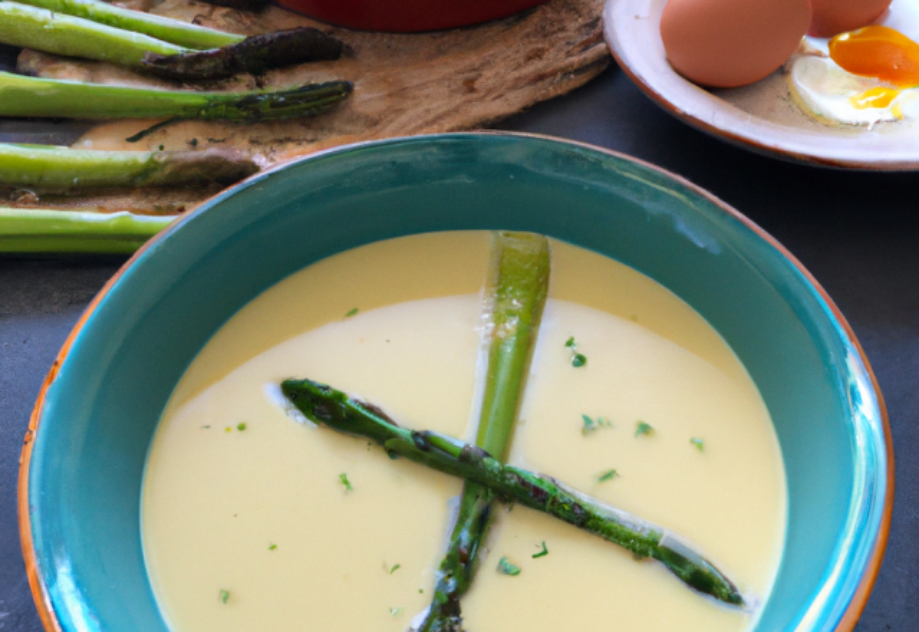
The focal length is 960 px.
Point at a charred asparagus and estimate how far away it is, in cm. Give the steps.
Location: (510, 483)
Opposite edges: (282, 384), (743, 599)
Apparent size = √((743 - 282)² + (599 - 384)²) = 509 px
Actual size ≈ 13.0 cm
Depth = focal length × actual size / apparent size = 960 × 13.0 / 509 = 24.5 cm
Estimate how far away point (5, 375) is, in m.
0.291
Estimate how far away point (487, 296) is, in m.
0.281
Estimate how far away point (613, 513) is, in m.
0.245
